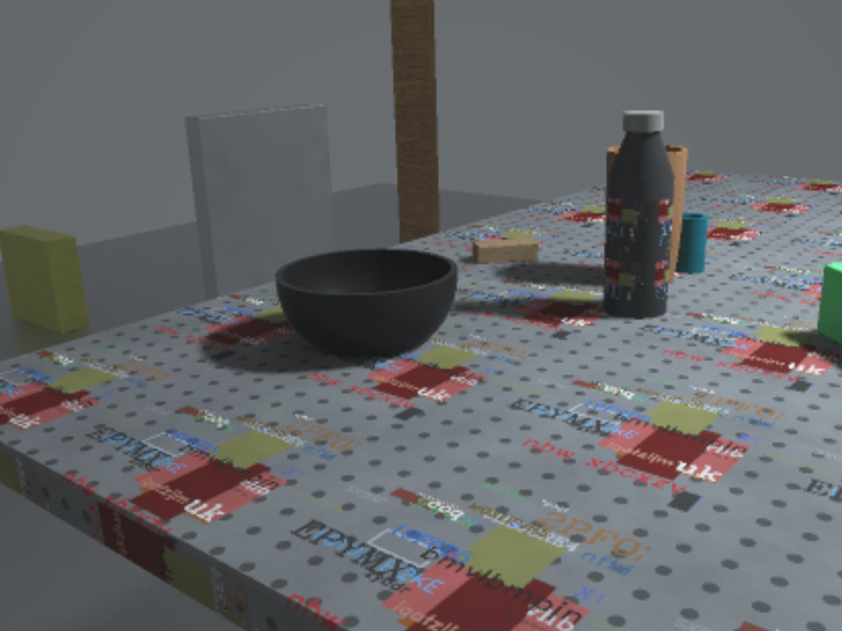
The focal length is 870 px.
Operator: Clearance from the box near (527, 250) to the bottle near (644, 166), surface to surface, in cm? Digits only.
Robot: 15
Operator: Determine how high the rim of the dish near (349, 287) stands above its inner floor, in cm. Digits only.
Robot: 5
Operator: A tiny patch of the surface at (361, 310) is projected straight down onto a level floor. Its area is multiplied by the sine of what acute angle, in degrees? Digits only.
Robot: 6
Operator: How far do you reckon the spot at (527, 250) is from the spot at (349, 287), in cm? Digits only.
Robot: 23
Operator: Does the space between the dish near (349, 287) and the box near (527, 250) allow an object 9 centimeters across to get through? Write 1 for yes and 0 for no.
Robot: 1
